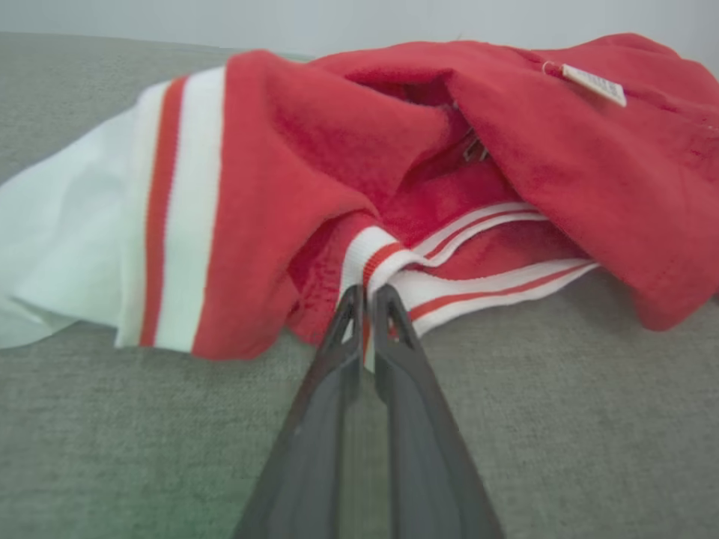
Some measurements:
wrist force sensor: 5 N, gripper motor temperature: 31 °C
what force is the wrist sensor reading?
the wrist force sensor reads 5 N.
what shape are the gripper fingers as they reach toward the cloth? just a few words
long and tapered
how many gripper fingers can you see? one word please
two
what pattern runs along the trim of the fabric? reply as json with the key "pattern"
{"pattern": "stripes"}
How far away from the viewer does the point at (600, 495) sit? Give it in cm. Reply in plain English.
I'd estimate 10.2 cm.
